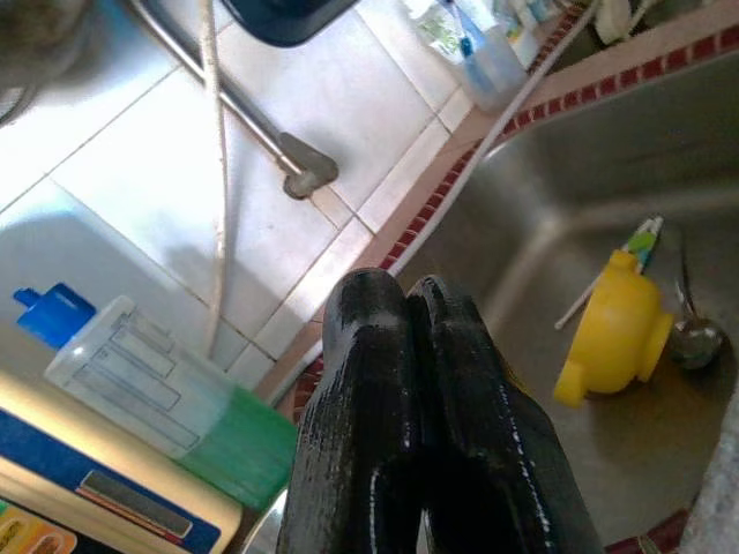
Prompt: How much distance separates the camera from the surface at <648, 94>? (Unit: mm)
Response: around 420 millimetres

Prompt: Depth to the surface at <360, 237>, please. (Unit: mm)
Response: around 563 millimetres

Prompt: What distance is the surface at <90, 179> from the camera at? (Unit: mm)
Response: around 424 millimetres

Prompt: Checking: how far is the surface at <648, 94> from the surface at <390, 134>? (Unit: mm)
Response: around 288 millimetres

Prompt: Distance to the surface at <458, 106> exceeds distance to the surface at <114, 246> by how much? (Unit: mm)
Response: around 224 millimetres

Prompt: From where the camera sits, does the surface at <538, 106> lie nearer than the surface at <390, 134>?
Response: yes

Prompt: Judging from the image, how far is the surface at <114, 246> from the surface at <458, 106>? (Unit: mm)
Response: around 474 millimetres

